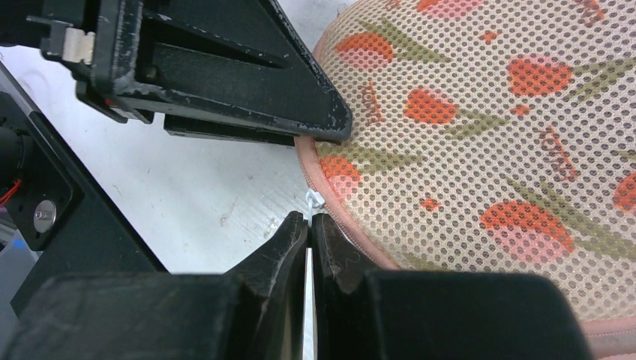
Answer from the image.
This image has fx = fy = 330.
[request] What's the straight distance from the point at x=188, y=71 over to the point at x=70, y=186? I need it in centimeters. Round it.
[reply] 25 centimeters
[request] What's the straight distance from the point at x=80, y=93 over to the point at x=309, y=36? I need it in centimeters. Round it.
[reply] 16 centimeters
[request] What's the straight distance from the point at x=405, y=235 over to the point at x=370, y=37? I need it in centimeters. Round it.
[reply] 10 centimeters
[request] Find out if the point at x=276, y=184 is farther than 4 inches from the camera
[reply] Yes
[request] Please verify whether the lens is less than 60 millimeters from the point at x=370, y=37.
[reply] No
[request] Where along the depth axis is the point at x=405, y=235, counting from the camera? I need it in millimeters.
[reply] 125 millimeters
